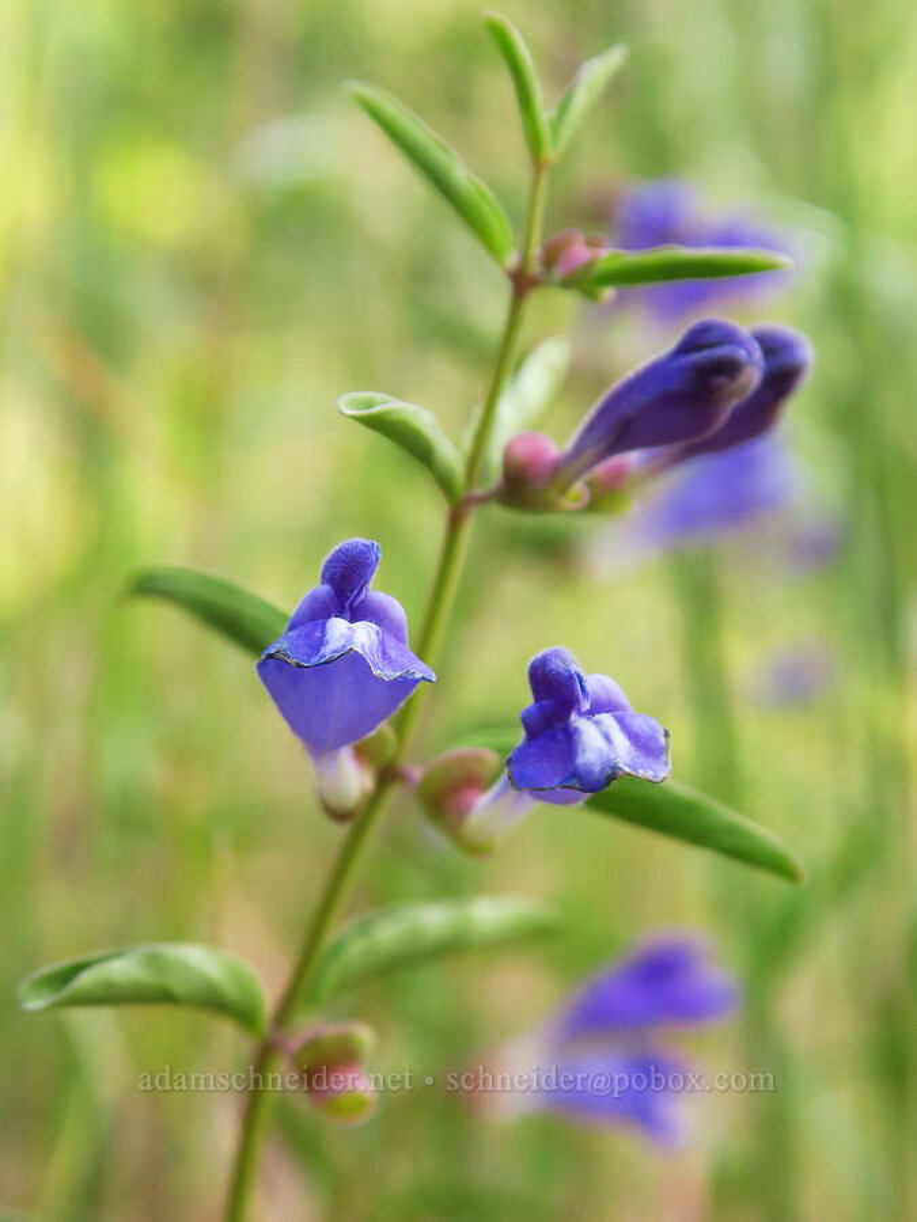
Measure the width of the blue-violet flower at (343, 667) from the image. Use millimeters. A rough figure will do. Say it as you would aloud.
Twelve millimetres

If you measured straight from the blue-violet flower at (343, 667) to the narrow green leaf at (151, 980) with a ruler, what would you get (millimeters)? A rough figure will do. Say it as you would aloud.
Twenty-nine millimetres

